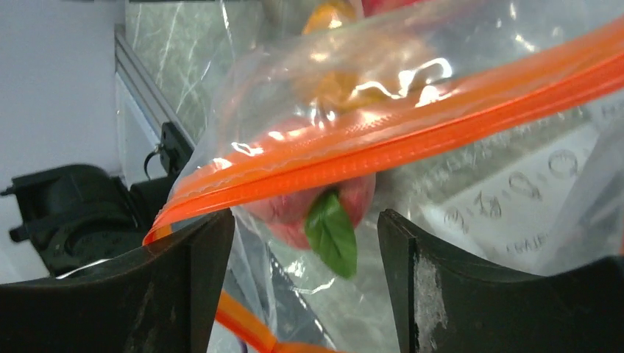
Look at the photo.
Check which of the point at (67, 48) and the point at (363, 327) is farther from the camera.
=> The point at (67, 48)
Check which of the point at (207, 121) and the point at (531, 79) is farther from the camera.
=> The point at (207, 121)
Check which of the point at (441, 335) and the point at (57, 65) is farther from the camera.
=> The point at (57, 65)
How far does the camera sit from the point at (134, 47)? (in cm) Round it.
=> Roughly 43 cm
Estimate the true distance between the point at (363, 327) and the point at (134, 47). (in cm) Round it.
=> Roughly 44 cm
